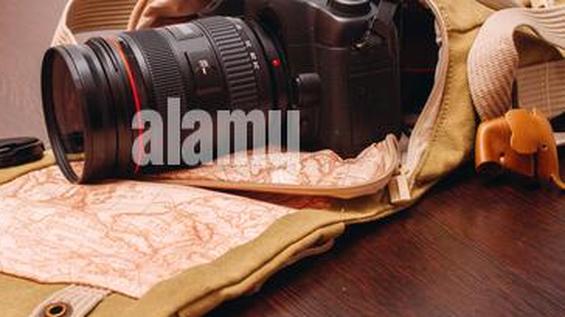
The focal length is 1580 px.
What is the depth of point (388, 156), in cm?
93.6
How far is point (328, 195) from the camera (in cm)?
89.7
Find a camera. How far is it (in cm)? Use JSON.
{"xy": [238, 67], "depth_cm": 94.5}
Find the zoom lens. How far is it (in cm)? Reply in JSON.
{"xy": [151, 83], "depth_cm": 92.4}
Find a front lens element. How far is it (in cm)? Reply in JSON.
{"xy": [64, 112], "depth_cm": 95.5}
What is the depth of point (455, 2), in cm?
97.5
